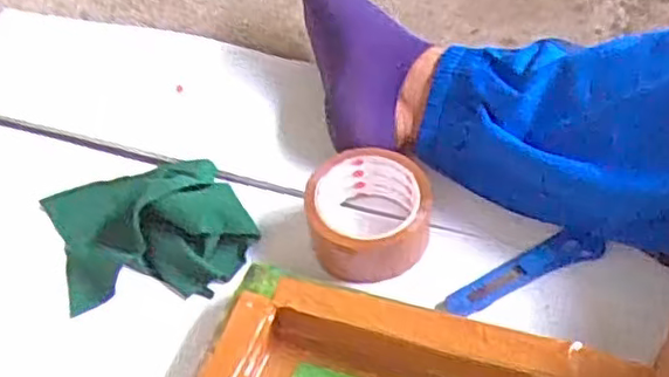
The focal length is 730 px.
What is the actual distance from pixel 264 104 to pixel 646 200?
34.1 centimetres

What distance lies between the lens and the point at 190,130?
0.68 m

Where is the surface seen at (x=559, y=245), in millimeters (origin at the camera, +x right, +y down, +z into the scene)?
(172, 43, 556)

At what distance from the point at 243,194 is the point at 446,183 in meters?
0.17

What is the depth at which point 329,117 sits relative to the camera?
65.3cm

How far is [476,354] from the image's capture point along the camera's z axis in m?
0.48

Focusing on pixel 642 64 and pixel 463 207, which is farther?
pixel 463 207

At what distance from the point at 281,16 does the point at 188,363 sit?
403 millimetres

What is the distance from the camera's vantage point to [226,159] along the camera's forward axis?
65.6 centimetres

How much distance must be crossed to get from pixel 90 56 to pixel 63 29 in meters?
0.06

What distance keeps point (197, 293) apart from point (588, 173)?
307 mm

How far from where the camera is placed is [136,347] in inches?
21.42

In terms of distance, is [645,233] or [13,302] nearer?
[645,233]

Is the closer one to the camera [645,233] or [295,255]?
[645,233]

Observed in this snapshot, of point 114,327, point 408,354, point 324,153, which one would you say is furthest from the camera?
point 324,153

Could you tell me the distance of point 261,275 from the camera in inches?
20.86

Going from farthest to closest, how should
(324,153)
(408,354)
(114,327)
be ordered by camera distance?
1. (324,153)
2. (114,327)
3. (408,354)

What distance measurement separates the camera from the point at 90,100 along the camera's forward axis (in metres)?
0.71

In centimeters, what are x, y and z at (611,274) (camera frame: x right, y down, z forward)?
(20.6, 6.4, 54.0)

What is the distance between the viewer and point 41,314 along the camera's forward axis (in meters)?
0.57

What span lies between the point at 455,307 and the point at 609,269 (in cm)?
11.8

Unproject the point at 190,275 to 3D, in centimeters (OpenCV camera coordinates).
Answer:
(-11.2, 6.7, 56.9)

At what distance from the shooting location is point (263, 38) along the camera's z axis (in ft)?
2.52
